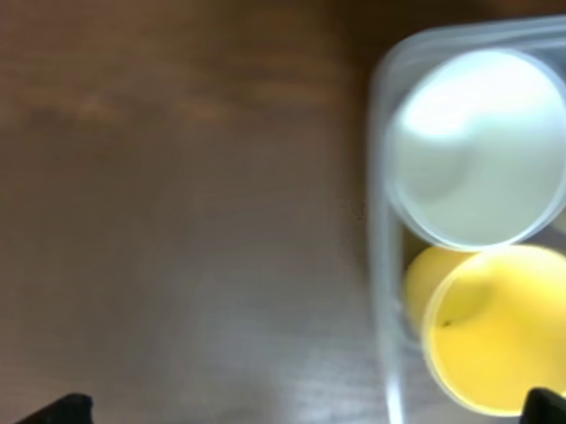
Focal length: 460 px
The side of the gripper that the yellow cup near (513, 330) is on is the right.
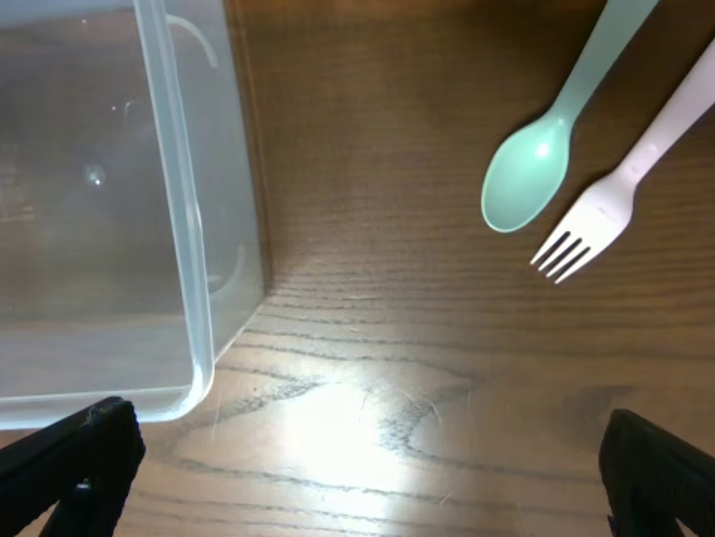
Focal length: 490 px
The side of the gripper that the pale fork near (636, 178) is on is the right.
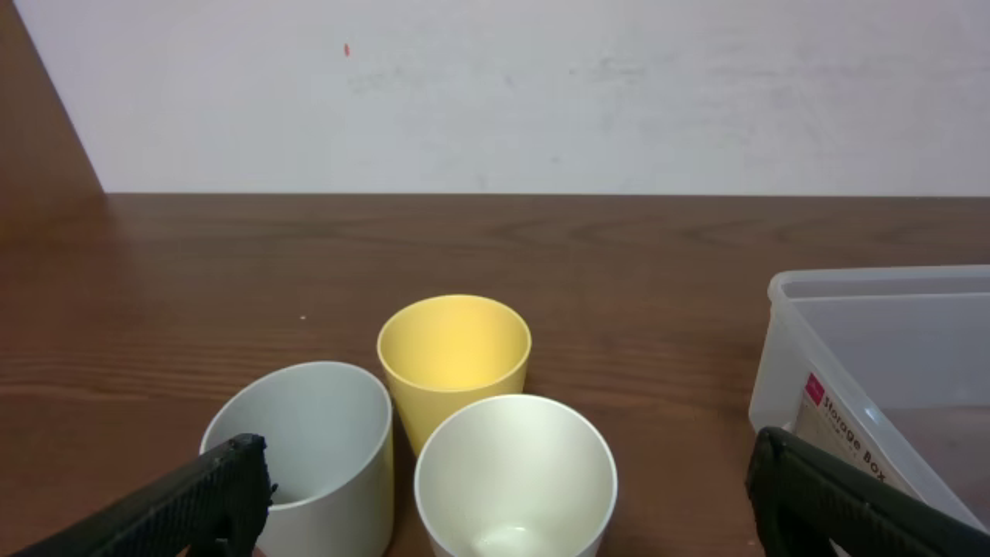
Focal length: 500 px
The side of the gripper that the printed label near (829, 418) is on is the right.
